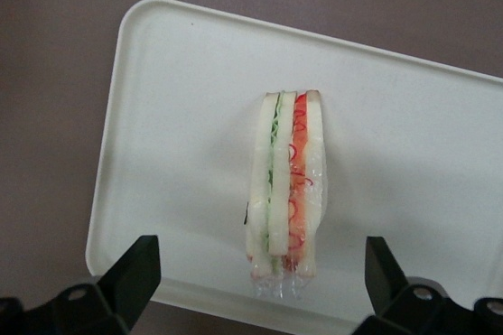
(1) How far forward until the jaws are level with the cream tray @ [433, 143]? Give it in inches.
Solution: ~5.4 in.
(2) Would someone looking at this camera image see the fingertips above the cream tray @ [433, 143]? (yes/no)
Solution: No.
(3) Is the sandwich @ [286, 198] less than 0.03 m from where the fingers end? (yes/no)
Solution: No.
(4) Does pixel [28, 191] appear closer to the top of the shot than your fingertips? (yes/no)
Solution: Yes.
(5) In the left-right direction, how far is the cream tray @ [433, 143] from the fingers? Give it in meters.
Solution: Right by 0.134 m.
